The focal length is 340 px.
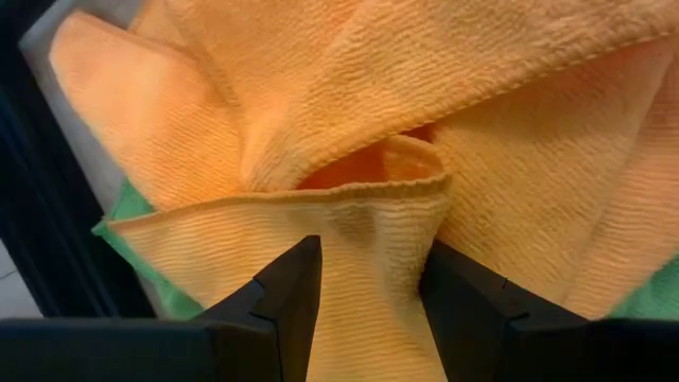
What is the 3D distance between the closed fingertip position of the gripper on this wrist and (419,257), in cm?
1.9

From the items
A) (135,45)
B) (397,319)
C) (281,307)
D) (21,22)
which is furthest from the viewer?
(21,22)

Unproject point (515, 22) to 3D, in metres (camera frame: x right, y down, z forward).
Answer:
(0.044, -0.043, 0.086)

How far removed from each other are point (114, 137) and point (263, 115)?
0.246 ft

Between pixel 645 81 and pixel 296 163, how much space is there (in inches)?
3.93

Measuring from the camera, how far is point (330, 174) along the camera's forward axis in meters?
0.114

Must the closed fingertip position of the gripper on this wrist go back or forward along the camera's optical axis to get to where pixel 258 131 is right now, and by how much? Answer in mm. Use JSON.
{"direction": "forward", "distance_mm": 23}

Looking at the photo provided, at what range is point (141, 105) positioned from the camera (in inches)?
6.02

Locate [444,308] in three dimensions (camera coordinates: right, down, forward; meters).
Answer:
(0.025, 0.028, 0.084)

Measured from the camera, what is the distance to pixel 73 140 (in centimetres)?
21.5

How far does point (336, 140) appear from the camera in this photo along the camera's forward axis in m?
0.105

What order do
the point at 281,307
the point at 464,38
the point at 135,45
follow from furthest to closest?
the point at 135,45
the point at 464,38
the point at 281,307

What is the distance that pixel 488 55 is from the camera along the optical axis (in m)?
0.090

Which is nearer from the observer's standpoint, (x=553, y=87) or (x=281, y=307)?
(x=281, y=307)

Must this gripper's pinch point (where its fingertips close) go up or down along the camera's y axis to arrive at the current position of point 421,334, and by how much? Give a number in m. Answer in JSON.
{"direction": "down", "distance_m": 0.027}

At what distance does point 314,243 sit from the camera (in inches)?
3.85

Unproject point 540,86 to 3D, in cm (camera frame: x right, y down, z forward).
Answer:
(5.5, -3.0, 9.5)

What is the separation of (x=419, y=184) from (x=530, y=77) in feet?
0.128

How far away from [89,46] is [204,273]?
133 mm

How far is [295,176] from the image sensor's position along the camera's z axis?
11.2 cm

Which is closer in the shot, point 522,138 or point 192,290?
point 522,138

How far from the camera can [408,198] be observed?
0.095 meters

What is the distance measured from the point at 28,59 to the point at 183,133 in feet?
0.503

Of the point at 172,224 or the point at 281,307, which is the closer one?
the point at 281,307

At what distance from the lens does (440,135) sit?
10.2cm

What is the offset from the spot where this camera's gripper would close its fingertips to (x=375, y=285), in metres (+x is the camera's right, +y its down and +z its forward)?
(0.001, 0.012, 0.006)

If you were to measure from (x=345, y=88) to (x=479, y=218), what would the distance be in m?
0.057
